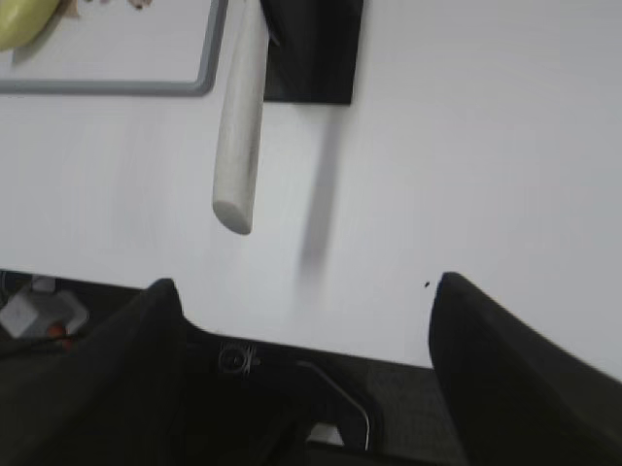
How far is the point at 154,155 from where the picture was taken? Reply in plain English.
Looks like 38.0 centimetres.
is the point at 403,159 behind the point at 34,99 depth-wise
No.
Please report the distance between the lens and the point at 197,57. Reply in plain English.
The depth is 39.0 centimetres.
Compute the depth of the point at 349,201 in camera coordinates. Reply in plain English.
I'd say 34.4 centimetres.
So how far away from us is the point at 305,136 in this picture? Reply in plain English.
36.3 centimetres.
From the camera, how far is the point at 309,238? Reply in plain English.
The depth is 34.2 centimetres.
